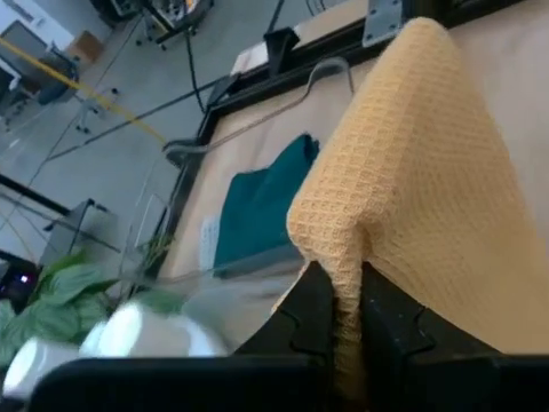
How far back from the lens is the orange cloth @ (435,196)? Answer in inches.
4.5 in.

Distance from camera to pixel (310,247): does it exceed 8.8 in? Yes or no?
No.

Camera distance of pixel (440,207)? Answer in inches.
4.6 in.

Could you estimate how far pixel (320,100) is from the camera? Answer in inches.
19.7 in.

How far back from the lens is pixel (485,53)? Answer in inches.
14.4 in.

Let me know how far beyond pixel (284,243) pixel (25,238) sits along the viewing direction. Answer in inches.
115.3 in.

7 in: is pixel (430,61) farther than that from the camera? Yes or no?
No.

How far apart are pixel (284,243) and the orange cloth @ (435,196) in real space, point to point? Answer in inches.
8.7 in.

